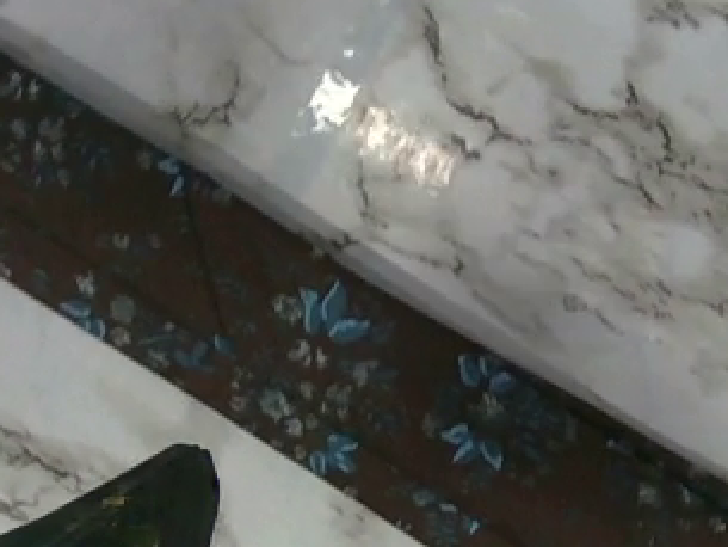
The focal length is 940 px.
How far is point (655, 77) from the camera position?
0.165m

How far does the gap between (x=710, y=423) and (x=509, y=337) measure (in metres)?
0.045

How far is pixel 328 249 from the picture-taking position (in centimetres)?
19.9

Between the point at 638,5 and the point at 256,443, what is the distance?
5.00 inches

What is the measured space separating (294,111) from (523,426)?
0.077 m

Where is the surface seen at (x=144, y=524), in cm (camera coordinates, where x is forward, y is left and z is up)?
(12.6, 2.8, -3.3)

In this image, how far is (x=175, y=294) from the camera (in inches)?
7.97

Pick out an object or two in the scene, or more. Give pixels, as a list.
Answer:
- tie (366, 361)

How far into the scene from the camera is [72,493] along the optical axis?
0.245 metres

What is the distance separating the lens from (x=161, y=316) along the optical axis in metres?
0.209

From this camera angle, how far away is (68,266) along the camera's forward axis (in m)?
0.214

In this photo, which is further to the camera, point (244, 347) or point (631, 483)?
point (244, 347)

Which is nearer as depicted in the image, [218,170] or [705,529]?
[705,529]

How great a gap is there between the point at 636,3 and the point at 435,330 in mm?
72

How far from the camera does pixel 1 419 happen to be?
9.62 inches

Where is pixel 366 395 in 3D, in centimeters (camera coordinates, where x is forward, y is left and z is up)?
(19.2, -0.1, -2.5)

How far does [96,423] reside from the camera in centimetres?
23.5
